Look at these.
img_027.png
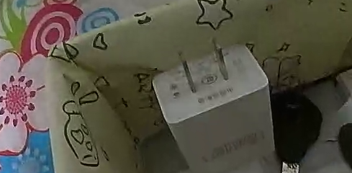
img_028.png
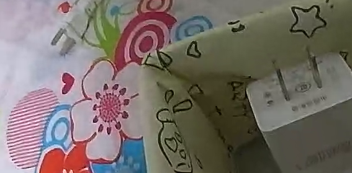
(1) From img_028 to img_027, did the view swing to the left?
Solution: no
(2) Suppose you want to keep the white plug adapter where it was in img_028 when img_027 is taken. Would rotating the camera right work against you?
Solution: yes
